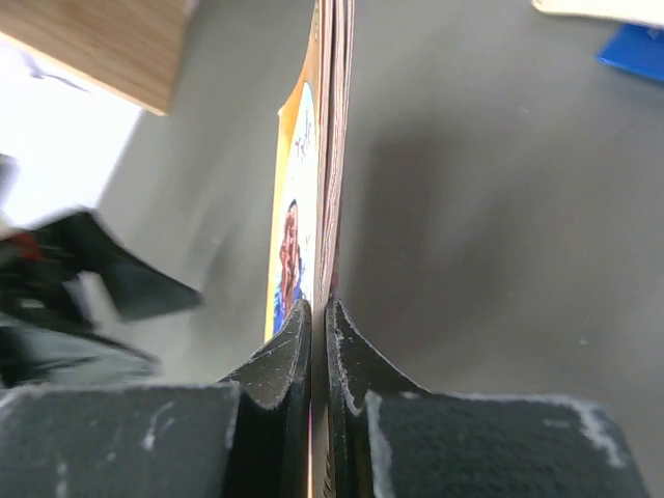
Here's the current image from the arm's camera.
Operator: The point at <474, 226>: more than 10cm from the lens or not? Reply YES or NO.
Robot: YES.
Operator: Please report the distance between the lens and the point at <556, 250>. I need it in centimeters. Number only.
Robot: 19.0
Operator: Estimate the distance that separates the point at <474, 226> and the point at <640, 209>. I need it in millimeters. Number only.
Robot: 73
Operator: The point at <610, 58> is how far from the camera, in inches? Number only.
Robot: 7.3
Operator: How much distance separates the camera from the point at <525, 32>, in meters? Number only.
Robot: 0.223
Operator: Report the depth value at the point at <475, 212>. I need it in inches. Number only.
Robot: 8.7
